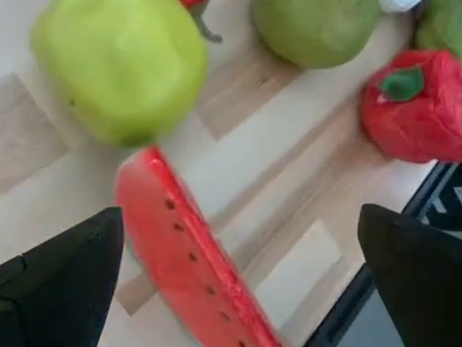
pre-approach TCP alignment for the red slice (cm): left 1.7; down 4.8
lateral and vertical TCP move to the yellow-green fruit at (116, 41) (cm): left 4.5; up 4.6
tool tip to the yellow-green fruit at (116, 41) along axis (cm): 5.6
